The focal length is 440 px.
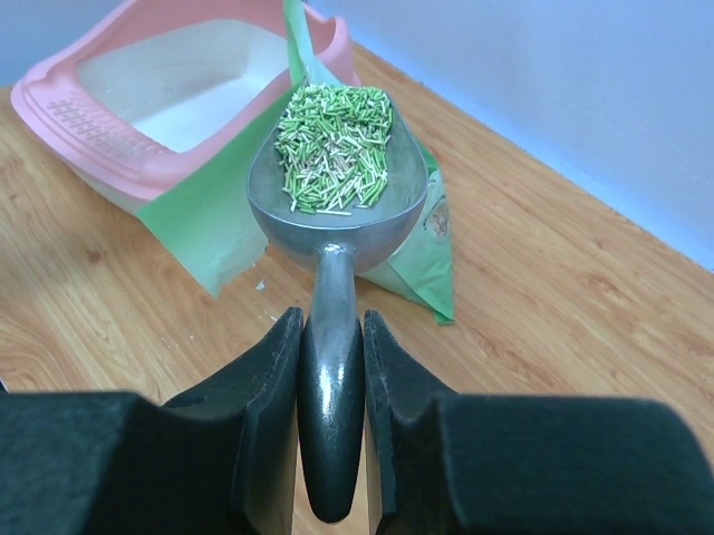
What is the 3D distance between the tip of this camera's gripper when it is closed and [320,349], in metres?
0.03

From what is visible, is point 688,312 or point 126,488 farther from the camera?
point 688,312

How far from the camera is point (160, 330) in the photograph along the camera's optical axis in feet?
1.34

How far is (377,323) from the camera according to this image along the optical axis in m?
0.13

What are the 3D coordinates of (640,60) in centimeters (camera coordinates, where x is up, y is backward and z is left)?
(25.9, -54.5, -36.5)

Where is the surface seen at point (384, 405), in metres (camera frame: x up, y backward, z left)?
(-0.023, -0.072, -0.005)

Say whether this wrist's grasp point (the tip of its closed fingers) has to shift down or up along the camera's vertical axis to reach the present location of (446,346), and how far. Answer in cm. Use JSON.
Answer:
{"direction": "down", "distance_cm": 6.5}

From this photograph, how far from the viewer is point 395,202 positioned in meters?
0.22

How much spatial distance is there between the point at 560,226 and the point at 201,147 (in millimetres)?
469

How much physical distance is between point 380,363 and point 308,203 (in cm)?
14.2

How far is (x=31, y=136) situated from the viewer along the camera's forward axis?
539 millimetres

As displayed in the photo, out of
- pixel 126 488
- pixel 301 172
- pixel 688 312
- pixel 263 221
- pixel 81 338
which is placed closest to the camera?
pixel 126 488

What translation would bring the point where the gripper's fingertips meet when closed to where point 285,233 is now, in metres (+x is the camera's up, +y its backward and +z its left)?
(0.032, -0.025, 0.021)

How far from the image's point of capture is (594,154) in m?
0.64

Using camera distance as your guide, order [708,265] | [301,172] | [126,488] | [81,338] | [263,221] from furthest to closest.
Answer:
[708,265] > [81,338] > [301,172] > [263,221] > [126,488]

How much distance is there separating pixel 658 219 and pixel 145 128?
2.389 ft

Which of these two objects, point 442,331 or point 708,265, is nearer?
point 442,331

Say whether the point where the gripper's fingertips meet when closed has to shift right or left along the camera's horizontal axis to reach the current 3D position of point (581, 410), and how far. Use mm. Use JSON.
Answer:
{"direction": "right", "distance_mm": 24}

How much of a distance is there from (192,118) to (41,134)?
21.0cm

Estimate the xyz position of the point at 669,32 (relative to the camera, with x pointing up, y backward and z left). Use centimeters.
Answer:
(27.6, -51.2, -37.7)

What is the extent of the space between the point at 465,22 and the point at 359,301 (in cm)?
50.5

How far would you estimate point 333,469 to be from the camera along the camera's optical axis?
10.5 cm

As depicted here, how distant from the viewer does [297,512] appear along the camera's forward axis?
1.102 ft

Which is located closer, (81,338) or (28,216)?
(81,338)

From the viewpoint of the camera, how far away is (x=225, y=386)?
0.08 metres

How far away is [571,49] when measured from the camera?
1.948 ft

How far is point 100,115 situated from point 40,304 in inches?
8.01
